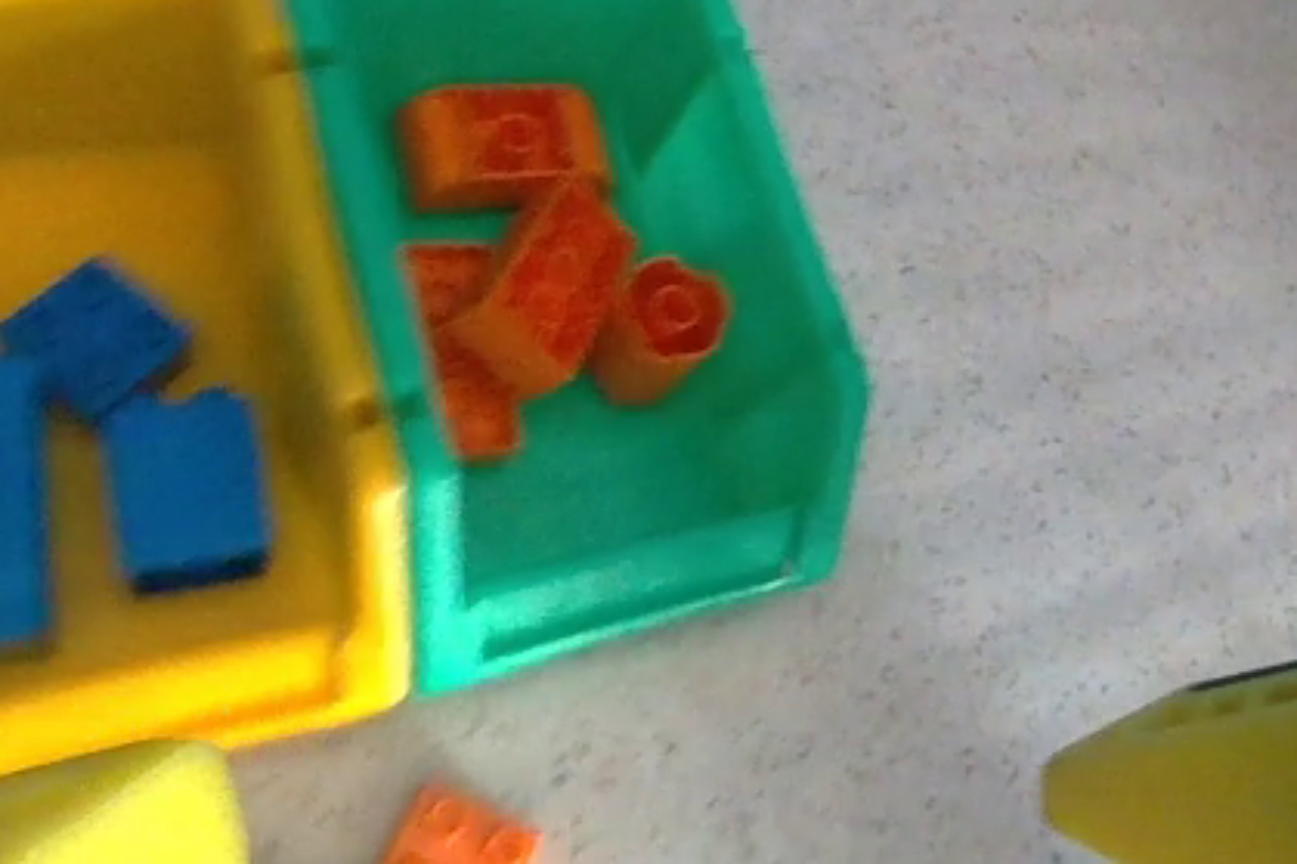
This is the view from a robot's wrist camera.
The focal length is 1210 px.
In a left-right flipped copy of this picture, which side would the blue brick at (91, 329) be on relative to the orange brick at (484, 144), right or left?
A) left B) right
B) right
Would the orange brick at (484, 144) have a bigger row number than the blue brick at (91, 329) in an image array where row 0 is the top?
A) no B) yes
A) no
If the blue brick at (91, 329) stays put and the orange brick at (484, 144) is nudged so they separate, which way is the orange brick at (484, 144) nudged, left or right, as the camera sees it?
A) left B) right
B) right
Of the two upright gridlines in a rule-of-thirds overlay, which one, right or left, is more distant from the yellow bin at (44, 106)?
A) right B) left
A) right
